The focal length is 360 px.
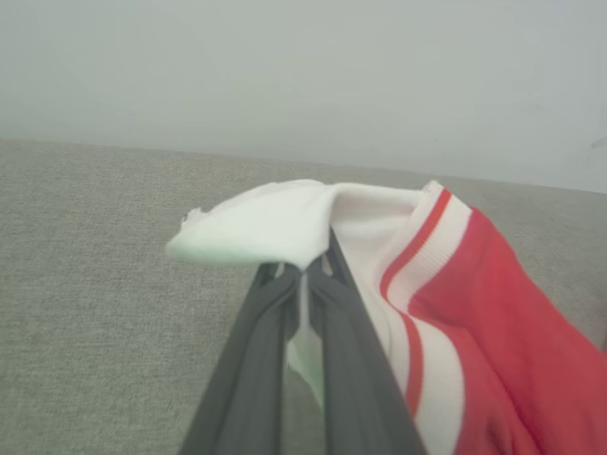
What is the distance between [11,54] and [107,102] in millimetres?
110

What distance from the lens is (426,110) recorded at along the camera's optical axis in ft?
1.785

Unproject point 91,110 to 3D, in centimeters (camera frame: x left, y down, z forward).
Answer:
(27.5, -15.2, 46.0)

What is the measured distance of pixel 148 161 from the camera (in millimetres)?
326

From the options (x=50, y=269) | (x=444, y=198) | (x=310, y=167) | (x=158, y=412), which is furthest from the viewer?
(x=310, y=167)

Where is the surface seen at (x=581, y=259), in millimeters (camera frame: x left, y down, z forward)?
(-261, 31, 319)

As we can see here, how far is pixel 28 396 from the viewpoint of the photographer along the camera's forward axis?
15.3cm

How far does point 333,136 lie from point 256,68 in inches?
6.07

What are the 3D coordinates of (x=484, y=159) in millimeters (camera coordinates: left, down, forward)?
(-332, -124, 631)

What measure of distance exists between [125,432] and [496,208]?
1.204ft

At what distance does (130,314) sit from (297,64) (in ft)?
1.279

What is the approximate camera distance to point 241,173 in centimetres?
33.3

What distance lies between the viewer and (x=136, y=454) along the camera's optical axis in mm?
145

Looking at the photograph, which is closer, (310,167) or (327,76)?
(310,167)

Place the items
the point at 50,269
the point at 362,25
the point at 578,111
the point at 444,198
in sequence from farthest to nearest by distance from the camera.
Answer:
the point at 578,111 → the point at 362,25 → the point at 50,269 → the point at 444,198

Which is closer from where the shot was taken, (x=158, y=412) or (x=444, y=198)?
(x=444, y=198)

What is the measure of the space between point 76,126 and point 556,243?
582 mm

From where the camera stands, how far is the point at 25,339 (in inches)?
6.74

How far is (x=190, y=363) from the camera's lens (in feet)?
0.579

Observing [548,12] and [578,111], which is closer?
[548,12]

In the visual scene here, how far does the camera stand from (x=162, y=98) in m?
0.464

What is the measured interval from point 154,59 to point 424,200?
17.29 inches

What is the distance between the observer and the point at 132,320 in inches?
7.44
